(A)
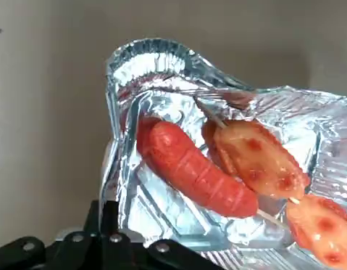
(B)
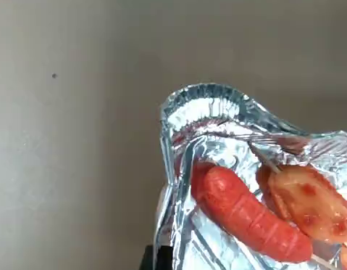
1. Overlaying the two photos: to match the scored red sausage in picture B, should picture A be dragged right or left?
right
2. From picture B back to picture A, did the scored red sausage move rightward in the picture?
no
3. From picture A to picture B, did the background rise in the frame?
no
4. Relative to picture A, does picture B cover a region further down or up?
up
